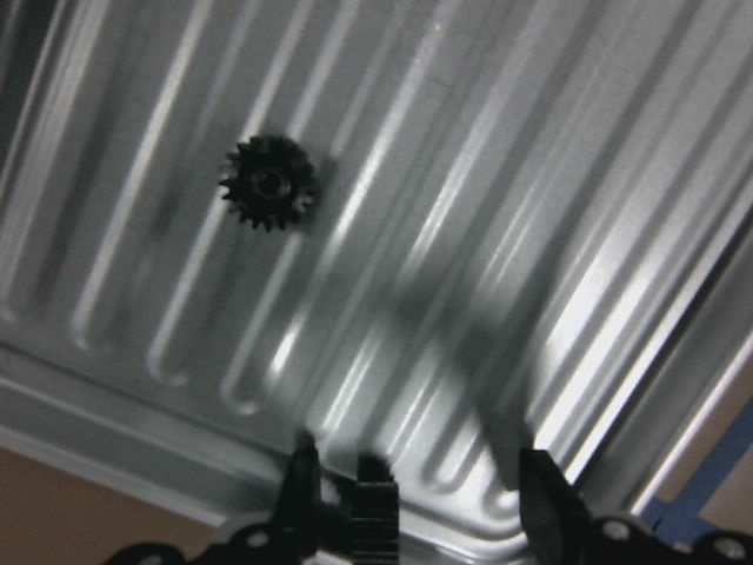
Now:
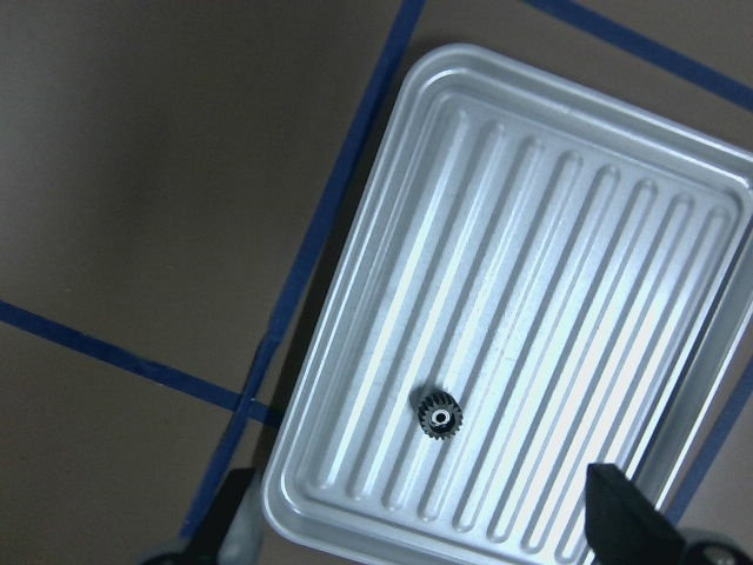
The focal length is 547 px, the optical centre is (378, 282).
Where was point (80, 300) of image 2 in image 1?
out of view
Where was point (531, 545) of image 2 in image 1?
[440, 478]
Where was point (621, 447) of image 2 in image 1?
[641, 301]
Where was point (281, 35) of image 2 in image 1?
out of view
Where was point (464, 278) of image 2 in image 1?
out of view
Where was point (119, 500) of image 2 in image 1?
out of view
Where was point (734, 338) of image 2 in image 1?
out of view
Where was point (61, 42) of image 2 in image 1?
out of view
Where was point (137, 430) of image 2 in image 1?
out of view
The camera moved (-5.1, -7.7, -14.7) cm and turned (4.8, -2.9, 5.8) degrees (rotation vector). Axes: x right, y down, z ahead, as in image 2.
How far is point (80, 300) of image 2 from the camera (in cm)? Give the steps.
In image 1: out of view, so can't triangulate
Depth by eye ≈ 27.1 cm
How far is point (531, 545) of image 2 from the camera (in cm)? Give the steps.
In image 1: (440, 478)
Lens distortion: small
Corrected for the turn = (440, 478) rotated by (-4.8, 2.9, -5.8) degrees = (494, 524)
Parallax in x = 494 − 531 = -37 px
Pixels from centre = 494 − 378 = 116 px
Depth = (focal length × move right − pixels from centre × move ahead) ÷ parallax = (547 × (-5.1) − 116 × (-14.7)) ÷ (-37) = (-2789.7 − (-1705.2)) ÷ (-37) = -1084.5 ÷ (-37) = 29.3 cm
